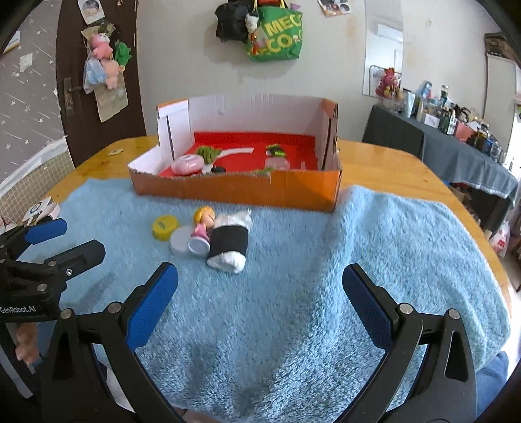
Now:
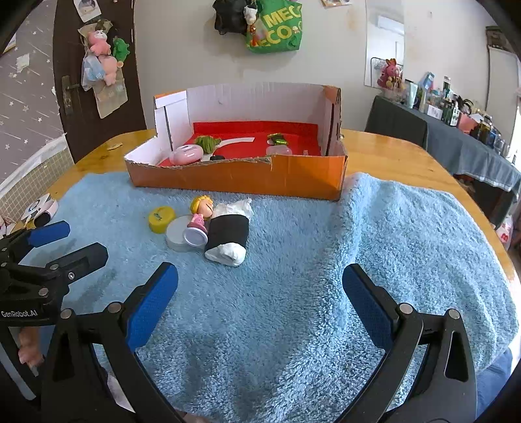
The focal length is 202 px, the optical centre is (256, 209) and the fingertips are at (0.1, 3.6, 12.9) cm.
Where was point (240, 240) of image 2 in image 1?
[240, 249]
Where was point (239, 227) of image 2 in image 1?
[239, 237]
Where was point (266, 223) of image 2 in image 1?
[264, 233]
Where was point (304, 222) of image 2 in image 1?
[300, 233]
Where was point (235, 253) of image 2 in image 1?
[235, 261]
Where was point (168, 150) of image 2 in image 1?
[170, 159]
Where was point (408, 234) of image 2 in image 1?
[399, 244]
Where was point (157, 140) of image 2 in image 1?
[160, 149]
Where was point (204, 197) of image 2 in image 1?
[207, 207]
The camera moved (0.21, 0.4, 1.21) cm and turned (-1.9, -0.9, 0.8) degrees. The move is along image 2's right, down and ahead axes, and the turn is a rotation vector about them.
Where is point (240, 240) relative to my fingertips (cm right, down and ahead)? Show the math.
Same point in image 1: (240, 249)
Lens distortion: small
Without the rotation = (240, 249) rotated by (1.9, 0.9, -0.8) degrees = (244, 242)
Parallax in x = 244 - 240 = 4 px, too small to triangulate
Depth ≈ 14.6 cm
Right of the camera = (x - centre x) × depth / focal length = (240 - 256) × 14.6 / 202 = -1.2 cm
Down from the camera = (y - centre y) × depth / focal length = (240 - 209) × 14.6 / 202 = 2.2 cm
Offset = (right, down, depth) - fingertips = (-1.2, 2.2, 14.6) - (0.1, 3.6, 12.9) = (-1.3, -1.4, 1.7) cm
Between the fingers? no
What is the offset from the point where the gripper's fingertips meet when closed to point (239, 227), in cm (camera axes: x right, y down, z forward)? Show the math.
Same point in image 1: (239, 237)
Lens distortion: small
Without the rotation = (239, 237) rotated by (1.9, 0.9, -0.8) degrees = (243, 230)
Parallax in x = 243 - 239 = 4 px, too small to triangulate
Depth ≈ 15.4 cm
Right of the camera = (x - centre x) × depth / focal length = (239 - 256) × 15.4 / 202 = -1.3 cm
Down from the camera = (y - centre y) × depth / focal length = (227 - 209) × 15.4 / 202 = 1.4 cm
Offset = (right, down, depth) - fingertips = (-1.3, 1.4, 15.4) - (0.1, 3.6, 12.9) = (-1.4, -2.2, 2.5) cm
Between the fingers? no
